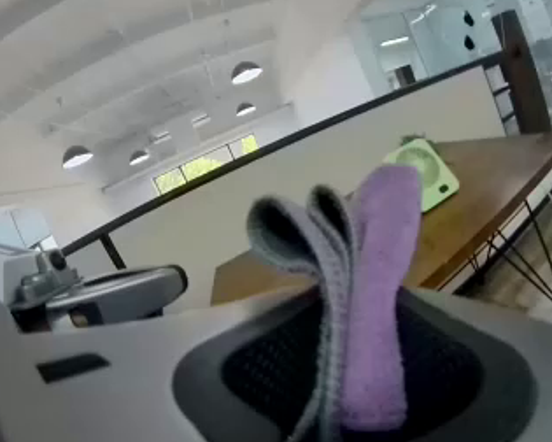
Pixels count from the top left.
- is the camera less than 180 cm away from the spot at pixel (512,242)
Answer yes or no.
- yes
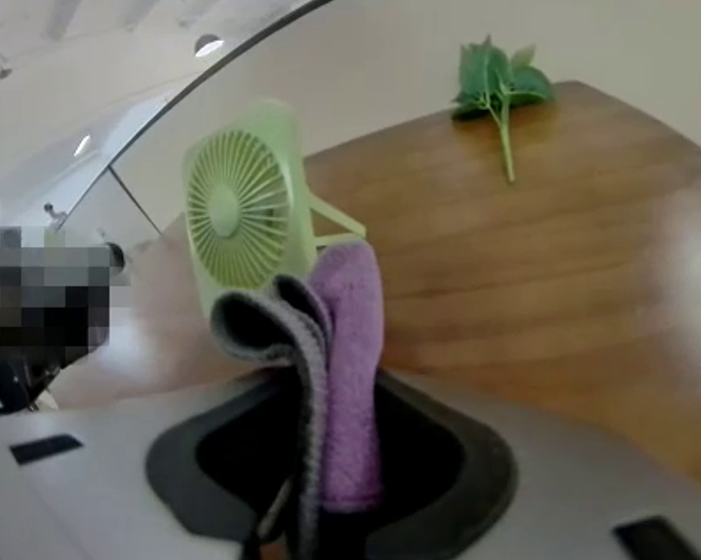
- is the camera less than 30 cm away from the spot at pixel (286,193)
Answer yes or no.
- yes
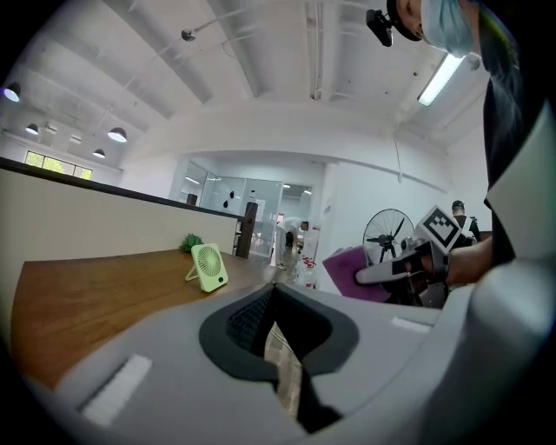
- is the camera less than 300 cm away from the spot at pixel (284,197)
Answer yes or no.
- no
